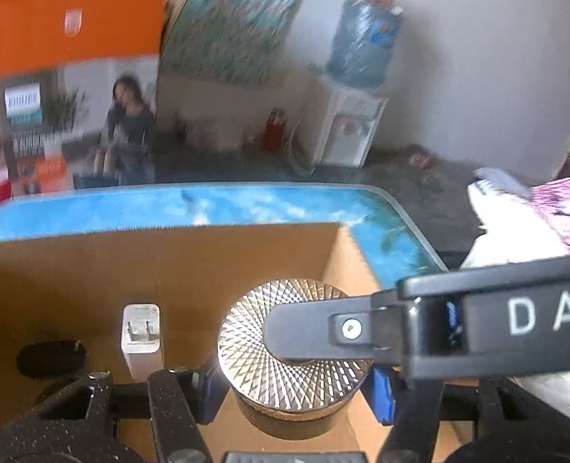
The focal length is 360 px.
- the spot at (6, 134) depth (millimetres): 703
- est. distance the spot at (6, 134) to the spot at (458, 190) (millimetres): 1927
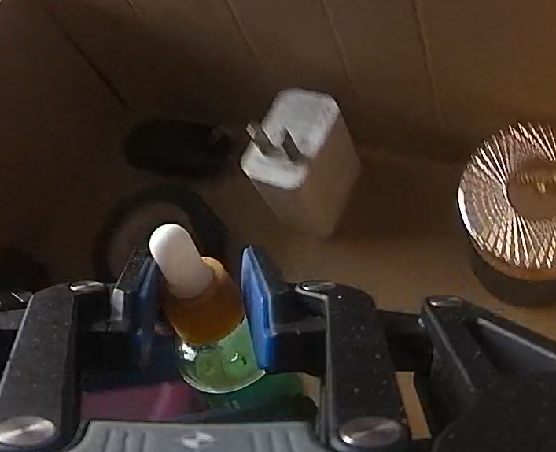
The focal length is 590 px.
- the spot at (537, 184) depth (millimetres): 198
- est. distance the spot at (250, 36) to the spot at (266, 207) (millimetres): 85
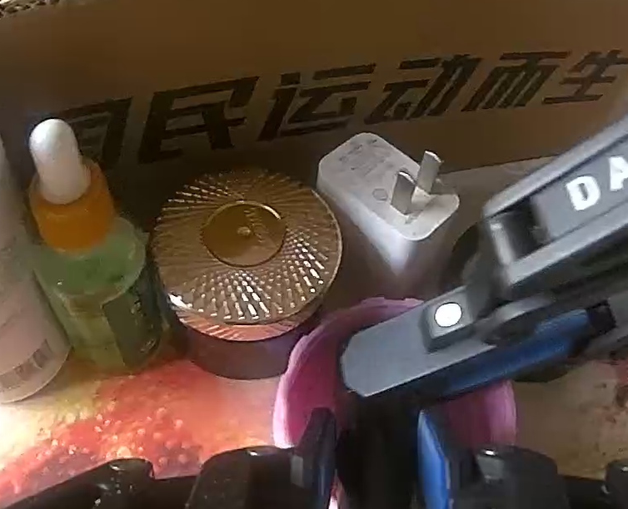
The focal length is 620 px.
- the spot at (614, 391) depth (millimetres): 213
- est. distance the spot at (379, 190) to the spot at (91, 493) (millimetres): 133
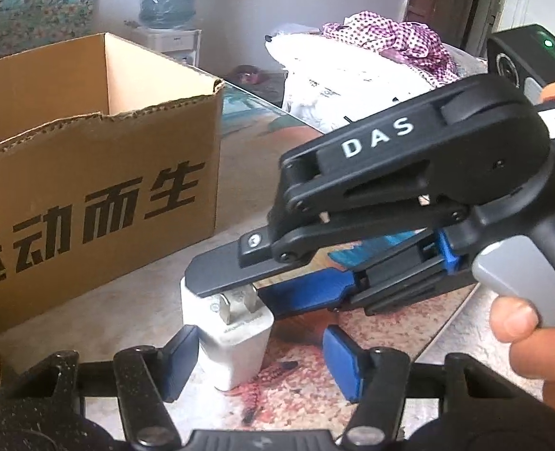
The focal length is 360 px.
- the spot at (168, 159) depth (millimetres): 181
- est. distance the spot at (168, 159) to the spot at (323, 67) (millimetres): 465
